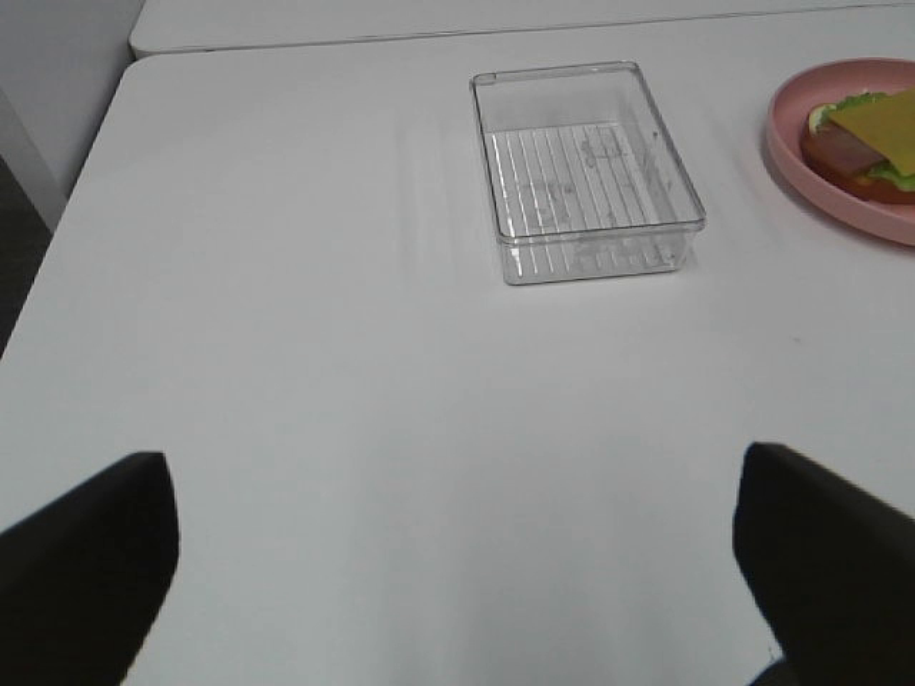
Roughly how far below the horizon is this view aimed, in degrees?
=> 53 degrees
